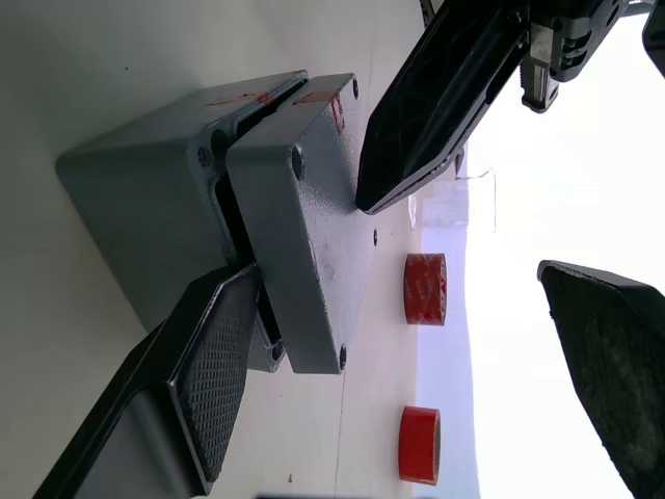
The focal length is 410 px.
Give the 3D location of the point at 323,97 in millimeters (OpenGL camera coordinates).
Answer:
(-3, 42, -115)

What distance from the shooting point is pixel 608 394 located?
0.242 ft

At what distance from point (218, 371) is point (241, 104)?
0.066 m

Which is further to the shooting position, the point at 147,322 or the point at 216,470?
the point at 147,322

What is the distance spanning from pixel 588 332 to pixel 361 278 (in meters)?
0.068

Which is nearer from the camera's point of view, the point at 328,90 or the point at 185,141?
the point at 185,141

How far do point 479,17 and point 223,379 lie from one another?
0.114 metres

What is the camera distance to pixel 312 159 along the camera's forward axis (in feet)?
0.304

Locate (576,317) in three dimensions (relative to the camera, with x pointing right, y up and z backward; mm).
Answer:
(50, -15, -84)

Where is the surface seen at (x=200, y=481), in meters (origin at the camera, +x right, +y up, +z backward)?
(-0.022, -0.038, -0.065)

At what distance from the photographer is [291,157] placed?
8.1 centimetres

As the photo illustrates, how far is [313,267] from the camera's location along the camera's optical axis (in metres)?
0.094

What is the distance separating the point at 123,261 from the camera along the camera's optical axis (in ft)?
0.335

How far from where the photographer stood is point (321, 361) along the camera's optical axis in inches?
4.29

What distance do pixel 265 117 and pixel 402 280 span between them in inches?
15.96

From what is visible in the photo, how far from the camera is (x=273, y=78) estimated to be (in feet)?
0.429

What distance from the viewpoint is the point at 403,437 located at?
1.493ft

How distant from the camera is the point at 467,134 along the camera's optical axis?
4.97 inches

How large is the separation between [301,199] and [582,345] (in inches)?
2.55

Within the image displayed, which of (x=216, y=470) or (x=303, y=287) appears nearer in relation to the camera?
(x=216, y=470)
